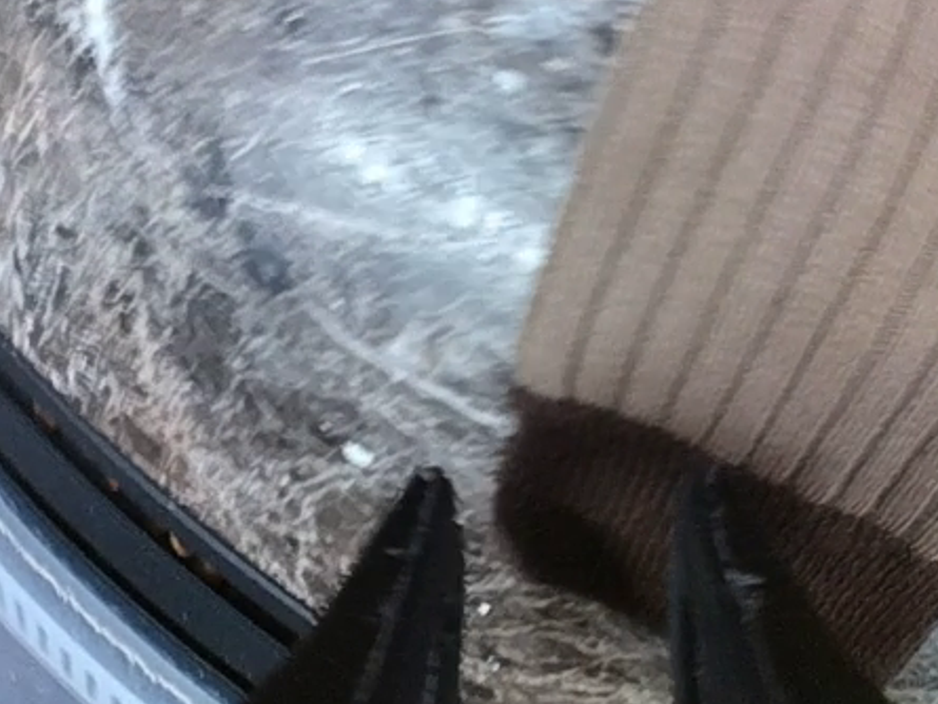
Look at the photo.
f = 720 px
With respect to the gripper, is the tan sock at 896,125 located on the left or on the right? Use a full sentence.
The side of the gripper that the tan sock at 896,125 is on is the right.
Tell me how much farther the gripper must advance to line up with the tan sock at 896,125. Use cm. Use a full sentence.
To be level with the tan sock at 896,125, the gripper must still advance 2.5 centimeters.
